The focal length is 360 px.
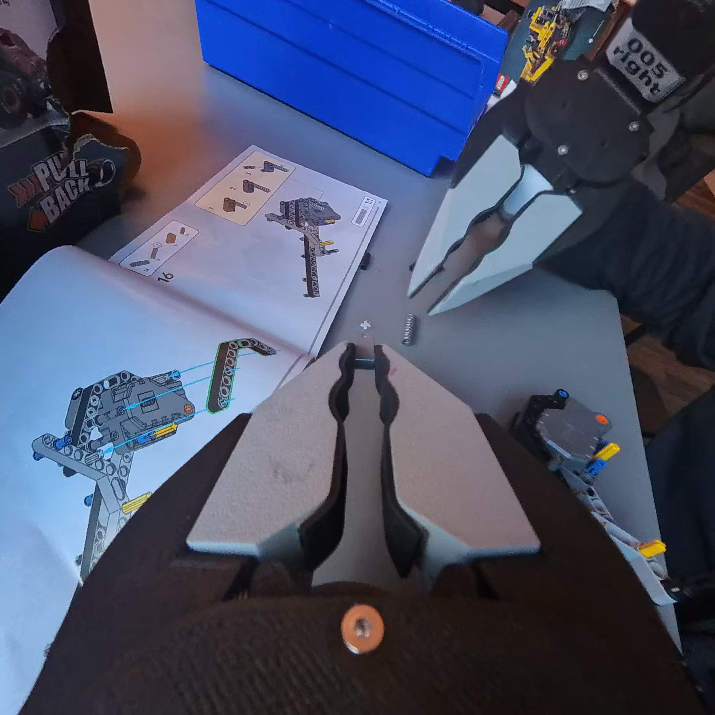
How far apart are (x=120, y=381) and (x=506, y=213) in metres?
0.245

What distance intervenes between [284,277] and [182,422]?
12.5 centimetres

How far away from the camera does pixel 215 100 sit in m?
0.357

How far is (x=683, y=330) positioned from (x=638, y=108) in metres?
0.225

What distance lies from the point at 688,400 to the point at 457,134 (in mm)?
1840

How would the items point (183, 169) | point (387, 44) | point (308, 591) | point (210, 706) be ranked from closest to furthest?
point (210, 706), point (308, 591), point (183, 169), point (387, 44)

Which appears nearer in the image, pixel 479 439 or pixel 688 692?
pixel 688 692

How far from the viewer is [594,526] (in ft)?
0.210

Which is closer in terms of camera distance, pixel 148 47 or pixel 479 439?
pixel 479 439

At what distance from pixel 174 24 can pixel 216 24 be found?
0.116 meters

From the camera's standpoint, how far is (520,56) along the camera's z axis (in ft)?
2.012

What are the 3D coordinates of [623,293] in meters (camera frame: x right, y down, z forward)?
(0.255, -0.060, 0.340)

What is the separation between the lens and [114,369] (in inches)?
5.85

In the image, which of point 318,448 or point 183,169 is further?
point 183,169

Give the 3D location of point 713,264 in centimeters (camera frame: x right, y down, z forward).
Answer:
(30.8, -7.8, 30.6)

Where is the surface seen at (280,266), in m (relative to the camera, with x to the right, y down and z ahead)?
(-0.051, -0.059, 0.245)

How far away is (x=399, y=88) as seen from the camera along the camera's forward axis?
1.113ft

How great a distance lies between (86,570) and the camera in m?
0.122

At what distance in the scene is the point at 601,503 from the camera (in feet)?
0.576

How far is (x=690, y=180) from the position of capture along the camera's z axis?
871 millimetres

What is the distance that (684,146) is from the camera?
2.827 feet

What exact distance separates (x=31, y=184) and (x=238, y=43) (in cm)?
29.8

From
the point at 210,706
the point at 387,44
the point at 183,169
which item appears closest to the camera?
the point at 210,706
